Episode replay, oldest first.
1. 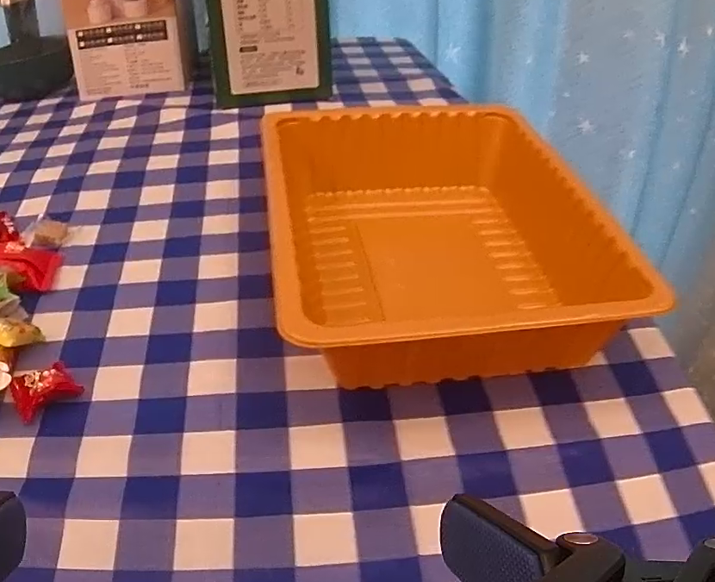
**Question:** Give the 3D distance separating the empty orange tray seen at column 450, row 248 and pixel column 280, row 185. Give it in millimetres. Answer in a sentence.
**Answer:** The distance of the empty orange tray seen at column 450, row 248 from pixel column 280, row 185 is about 136 mm.

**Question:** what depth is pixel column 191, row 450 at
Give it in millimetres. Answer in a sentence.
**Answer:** Pixel column 191, row 450 appears at a camera distance of 311 mm.

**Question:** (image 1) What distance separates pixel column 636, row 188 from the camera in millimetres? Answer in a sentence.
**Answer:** In camera coordinates, pixel column 636, row 188 has a depth of 989 mm.

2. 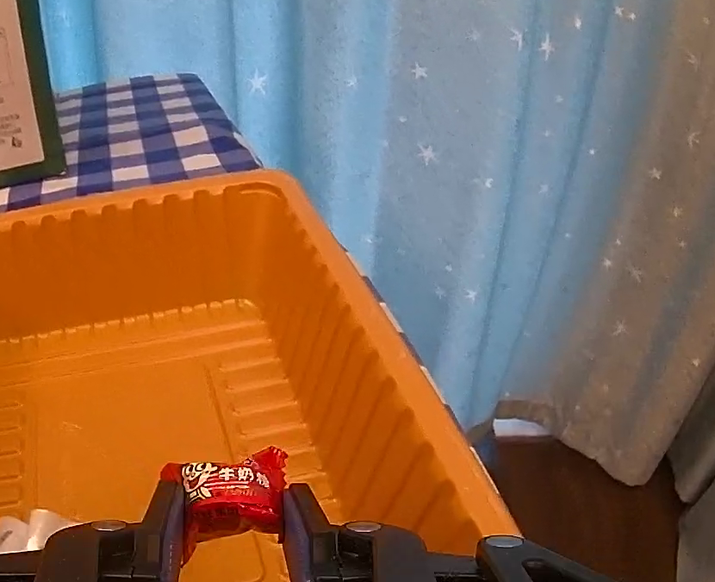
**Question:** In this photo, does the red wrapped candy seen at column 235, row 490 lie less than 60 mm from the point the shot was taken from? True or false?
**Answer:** false

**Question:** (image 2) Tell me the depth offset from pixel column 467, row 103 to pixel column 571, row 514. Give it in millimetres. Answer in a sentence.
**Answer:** Relative to the camera, pixel column 571, row 514 is deeper than pixel column 467, row 103 by 375 mm.

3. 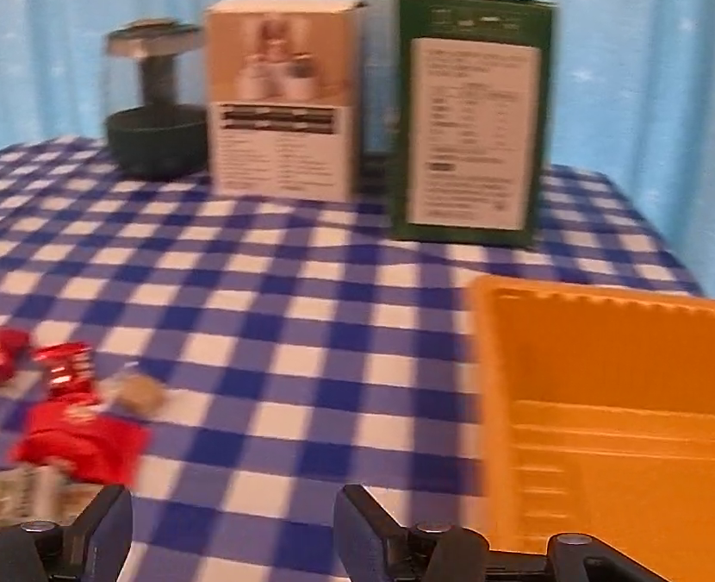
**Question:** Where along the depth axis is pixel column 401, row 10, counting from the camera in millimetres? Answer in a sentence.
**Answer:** Pixel column 401, row 10 appears at a camera distance of 440 mm.

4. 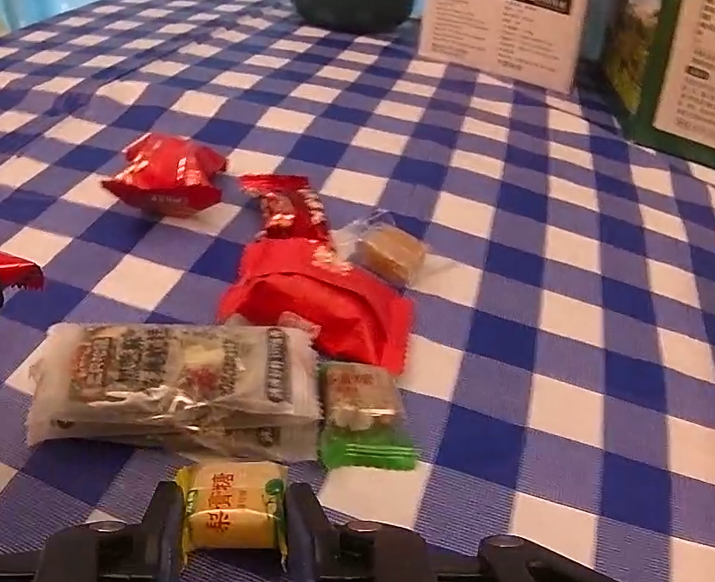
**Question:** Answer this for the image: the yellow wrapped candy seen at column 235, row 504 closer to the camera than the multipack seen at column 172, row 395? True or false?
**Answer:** true

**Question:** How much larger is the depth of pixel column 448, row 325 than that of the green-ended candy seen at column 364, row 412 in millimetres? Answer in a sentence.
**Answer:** The range offset of pixel column 448, row 325 beyond the green-ended candy seen at column 364, row 412 is 58 mm.

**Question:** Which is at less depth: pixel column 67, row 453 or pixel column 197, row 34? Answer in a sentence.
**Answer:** Of pixel column 67, row 453 and pixel column 197, row 34, the lower depth value goes to pixel column 67, row 453.

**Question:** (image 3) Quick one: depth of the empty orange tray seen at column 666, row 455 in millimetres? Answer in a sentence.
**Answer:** The empty orange tray seen at column 666, row 455 sits 320 mm from the camera.

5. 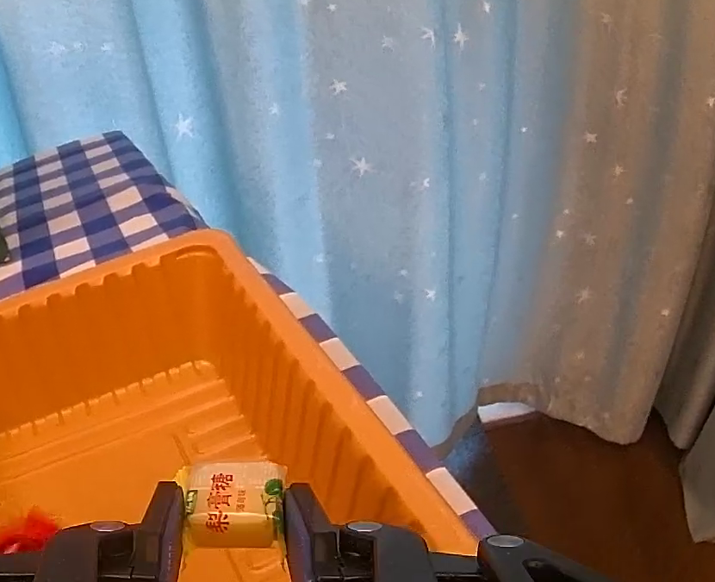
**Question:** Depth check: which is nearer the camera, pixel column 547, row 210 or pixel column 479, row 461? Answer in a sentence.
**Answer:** Between pixel column 547, row 210 and pixel column 479, row 461, the one that comes first in depth is pixel column 547, row 210.

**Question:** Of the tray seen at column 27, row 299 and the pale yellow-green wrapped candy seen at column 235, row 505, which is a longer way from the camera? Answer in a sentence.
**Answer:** As for the tray seen at column 27, row 299 and the pale yellow-green wrapped candy seen at column 235, row 505, the farther away is the tray.

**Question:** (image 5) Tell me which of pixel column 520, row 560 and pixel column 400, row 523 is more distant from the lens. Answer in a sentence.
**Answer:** Of pixel column 520, row 560 and pixel column 400, row 523, the more distant from the viewpoint is pixel column 400, row 523.

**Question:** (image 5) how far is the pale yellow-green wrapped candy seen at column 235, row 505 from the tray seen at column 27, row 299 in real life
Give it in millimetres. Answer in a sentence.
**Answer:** The tray seen at column 27, row 299 and the pale yellow-green wrapped candy seen at column 235, row 505 sit about 228 mm from each other.

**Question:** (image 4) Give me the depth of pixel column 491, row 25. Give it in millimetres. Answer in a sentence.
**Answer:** In camera coordinates, pixel column 491, row 25 has a depth of 485 mm.

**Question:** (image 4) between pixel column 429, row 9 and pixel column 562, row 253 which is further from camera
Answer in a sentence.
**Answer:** Between pixel column 429, row 9 and pixel column 562, row 253, the object deeper in the scene is pixel column 429, row 9.

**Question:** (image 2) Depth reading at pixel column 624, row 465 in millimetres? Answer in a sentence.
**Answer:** Pixel column 624, row 465 has a depth from the camera of 1172 mm.

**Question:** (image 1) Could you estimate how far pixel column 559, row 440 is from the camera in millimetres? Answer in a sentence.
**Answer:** In camera coordinates, pixel column 559, row 440 has a depth of 326 mm.

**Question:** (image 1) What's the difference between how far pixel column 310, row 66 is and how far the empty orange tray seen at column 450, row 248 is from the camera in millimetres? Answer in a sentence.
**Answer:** With the empty orange tray seen at column 450, row 248 set to zero depth, pixel column 310, row 66 sits at 184 mm.

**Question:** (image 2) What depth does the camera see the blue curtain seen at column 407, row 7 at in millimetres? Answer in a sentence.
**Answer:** The range from the camera to the blue curtain seen at column 407, row 7 is 717 mm.

